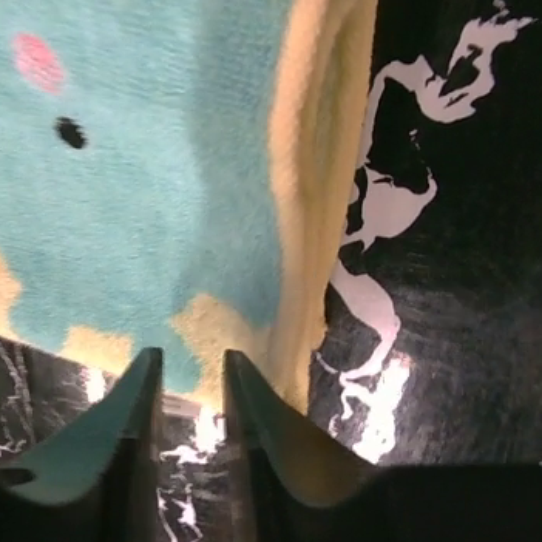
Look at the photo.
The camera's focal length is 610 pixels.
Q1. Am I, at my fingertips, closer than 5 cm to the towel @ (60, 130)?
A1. Nope.

